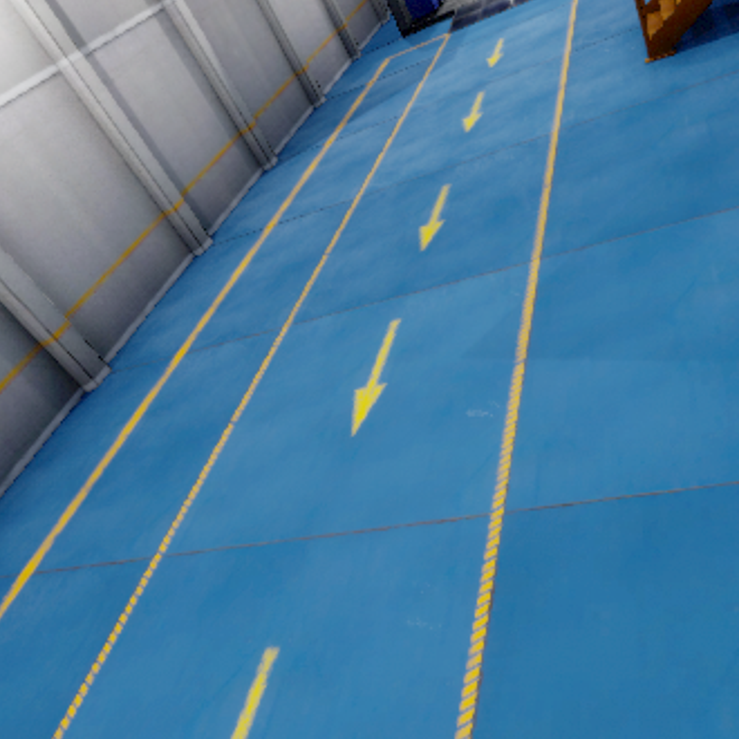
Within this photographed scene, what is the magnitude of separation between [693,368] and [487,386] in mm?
2116

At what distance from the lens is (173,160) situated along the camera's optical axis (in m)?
15.4

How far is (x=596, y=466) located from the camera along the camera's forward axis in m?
5.93

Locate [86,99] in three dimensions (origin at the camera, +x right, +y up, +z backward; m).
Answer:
(-4.97, 4.84, -13.55)

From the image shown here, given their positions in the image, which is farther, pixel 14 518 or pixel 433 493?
pixel 14 518

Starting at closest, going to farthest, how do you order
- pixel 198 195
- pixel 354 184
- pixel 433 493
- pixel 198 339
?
pixel 433 493 → pixel 198 339 → pixel 354 184 → pixel 198 195

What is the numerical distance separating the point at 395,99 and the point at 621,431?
13.9 metres

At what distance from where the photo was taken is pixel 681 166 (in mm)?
8985

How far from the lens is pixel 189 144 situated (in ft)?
52.1

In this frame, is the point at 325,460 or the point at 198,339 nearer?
the point at 325,460

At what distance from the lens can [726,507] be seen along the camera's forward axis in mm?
5030

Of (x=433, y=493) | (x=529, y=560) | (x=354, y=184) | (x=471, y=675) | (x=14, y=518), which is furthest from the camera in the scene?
(x=354, y=184)

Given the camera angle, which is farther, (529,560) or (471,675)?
(529,560)

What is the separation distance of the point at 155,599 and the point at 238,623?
4.14 ft

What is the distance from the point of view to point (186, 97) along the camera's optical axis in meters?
16.1

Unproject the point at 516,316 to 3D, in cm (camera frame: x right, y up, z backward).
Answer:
(174, 61, -819)

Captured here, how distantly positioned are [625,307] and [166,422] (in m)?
6.35

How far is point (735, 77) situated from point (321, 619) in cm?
972

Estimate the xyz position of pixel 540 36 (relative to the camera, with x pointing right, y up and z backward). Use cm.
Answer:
(408, 781, -1637)

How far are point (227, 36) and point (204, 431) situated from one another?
1222 cm

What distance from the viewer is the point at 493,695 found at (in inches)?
192

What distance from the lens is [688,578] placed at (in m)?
4.78

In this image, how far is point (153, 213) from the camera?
14569 mm
